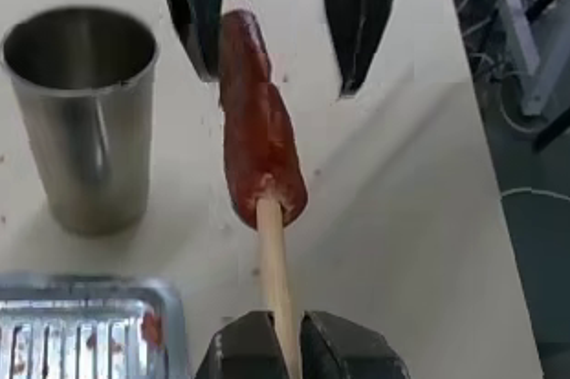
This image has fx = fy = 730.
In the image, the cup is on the left.
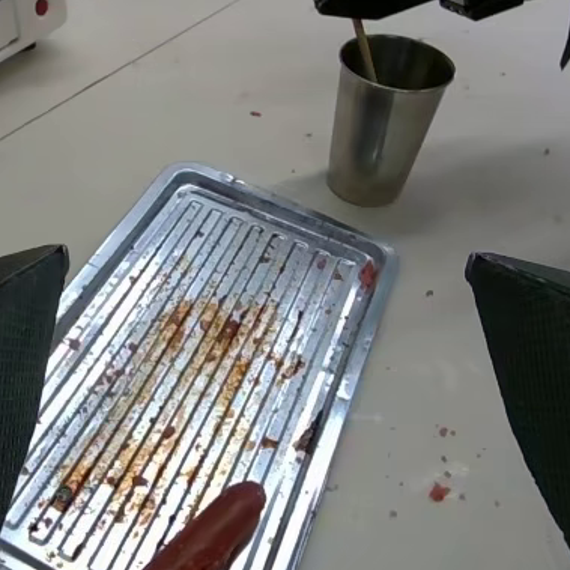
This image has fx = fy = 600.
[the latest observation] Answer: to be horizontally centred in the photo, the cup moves left.
